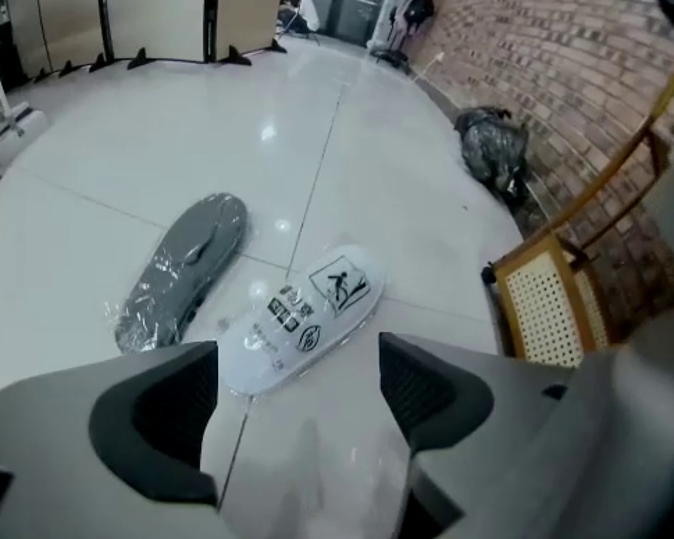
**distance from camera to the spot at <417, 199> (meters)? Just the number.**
0.450

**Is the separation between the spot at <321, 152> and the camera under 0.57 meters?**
Yes.

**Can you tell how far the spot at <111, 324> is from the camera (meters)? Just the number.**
0.193

